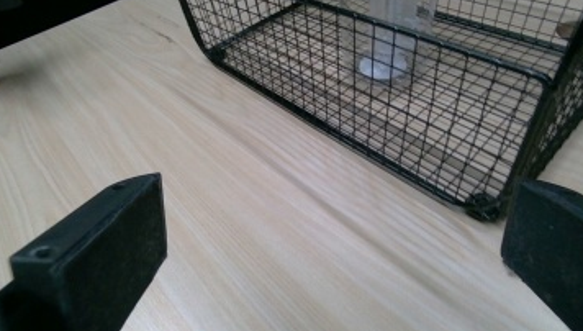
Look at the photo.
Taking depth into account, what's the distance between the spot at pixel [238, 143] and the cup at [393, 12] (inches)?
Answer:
around 6.0 in
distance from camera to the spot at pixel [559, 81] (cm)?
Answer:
around 13.4 cm
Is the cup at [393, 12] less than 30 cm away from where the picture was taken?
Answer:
yes
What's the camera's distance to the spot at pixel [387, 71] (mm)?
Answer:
around 280 mm
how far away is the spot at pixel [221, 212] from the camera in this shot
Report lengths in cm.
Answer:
around 24.5 cm
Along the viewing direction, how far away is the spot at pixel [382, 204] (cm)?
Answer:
around 23.0 cm
